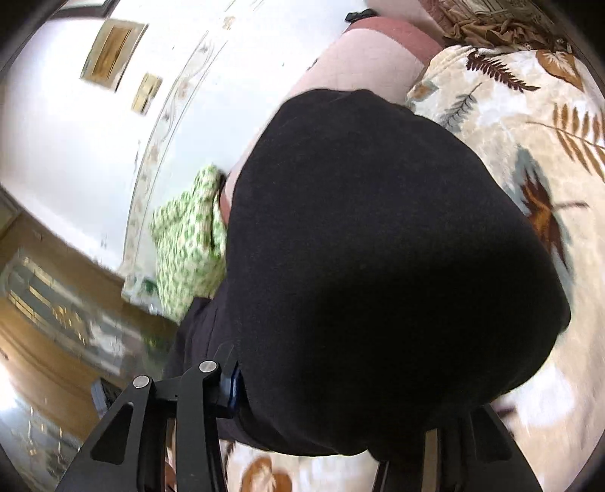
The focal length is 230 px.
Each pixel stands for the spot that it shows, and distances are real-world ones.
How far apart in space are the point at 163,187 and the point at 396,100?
36.41 inches

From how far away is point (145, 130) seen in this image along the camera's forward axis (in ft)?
2.201

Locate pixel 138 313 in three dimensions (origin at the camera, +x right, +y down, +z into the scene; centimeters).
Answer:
(-92.9, 30.2, 109.4)

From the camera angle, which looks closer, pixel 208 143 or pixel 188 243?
pixel 188 243

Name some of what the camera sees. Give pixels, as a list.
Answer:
- black garment (378, 265)

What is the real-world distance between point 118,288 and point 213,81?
3.962 feet

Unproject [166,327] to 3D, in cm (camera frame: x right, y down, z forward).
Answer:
(-77.7, 38.6, 116.3)

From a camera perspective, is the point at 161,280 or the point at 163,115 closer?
the point at 163,115

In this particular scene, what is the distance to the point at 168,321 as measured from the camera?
118.5 centimetres

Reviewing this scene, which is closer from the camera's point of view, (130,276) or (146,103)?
(146,103)

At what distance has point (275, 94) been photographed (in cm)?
63.1

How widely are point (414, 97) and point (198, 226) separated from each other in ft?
2.090

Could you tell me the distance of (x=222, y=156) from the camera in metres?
0.782

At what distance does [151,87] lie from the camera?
553mm

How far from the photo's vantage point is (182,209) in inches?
32.65

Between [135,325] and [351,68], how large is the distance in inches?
58.16

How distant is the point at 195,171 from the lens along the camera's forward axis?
814 millimetres

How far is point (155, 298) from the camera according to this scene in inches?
41.94
